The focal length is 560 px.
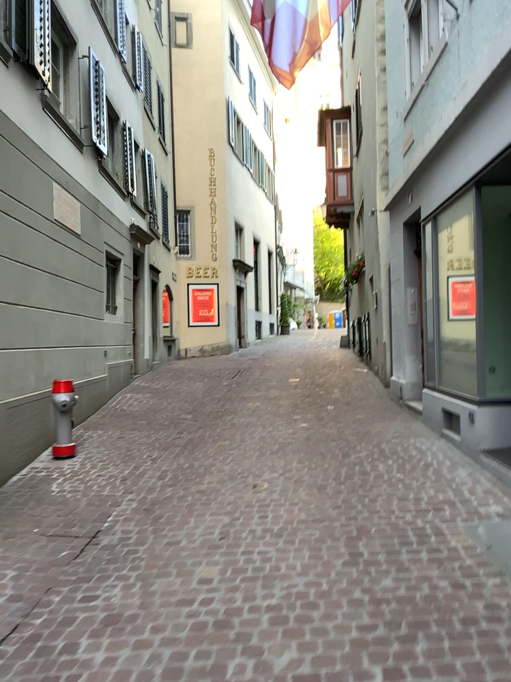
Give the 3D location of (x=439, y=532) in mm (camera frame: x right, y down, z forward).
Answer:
(1079, 1163, 3281)

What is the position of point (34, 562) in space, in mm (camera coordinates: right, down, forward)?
(-1295, 1345, 3309)

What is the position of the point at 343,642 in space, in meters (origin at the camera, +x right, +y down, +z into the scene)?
(0.36, 1.25, 2.29)

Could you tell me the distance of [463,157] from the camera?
4867mm

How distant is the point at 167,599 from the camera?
278 centimetres

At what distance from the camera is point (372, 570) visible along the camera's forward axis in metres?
2.87

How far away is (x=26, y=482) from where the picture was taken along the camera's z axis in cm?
472

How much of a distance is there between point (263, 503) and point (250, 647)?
168 cm

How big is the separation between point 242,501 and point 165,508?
557mm

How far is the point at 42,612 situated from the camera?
2.77 meters

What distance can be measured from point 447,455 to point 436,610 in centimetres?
262

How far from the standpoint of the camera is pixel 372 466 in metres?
4.69

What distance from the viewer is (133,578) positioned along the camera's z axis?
9.94 feet

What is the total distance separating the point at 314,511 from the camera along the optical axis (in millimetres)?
3764

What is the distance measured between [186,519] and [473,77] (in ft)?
12.4

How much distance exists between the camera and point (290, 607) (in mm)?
2596
